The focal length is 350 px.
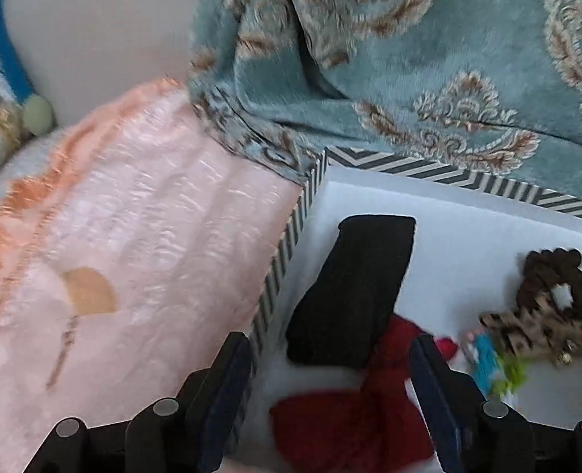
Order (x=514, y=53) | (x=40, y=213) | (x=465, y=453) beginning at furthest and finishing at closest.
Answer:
(x=40, y=213)
(x=514, y=53)
(x=465, y=453)

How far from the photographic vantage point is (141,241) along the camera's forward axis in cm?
26.9

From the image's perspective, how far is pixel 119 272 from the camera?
25.2 centimetres

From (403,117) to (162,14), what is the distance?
0.335 meters

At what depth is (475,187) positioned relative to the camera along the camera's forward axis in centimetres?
24.7

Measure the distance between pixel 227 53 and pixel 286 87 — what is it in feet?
0.233

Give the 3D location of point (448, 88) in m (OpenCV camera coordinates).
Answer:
(0.154, -0.153, 0.305)

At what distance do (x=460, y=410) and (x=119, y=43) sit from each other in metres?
0.549

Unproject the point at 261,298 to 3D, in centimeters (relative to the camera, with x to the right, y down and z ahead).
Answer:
(-1.6, 3.3, 18.2)

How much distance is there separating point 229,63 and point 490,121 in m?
0.269

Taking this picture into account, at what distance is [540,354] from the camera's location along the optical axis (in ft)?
0.548

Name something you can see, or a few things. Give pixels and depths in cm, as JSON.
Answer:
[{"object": "pink bedspread", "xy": [116, 238], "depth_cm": 27.2}, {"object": "blue patterned cushion", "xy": [530, 28], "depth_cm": 24.3}]

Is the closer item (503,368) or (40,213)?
(503,368)

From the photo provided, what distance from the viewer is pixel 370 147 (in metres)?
0.315

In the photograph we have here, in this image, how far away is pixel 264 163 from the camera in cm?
31.1

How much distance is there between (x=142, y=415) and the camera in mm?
70

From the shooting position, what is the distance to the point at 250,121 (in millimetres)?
324

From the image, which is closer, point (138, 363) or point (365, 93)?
point (138, 363)
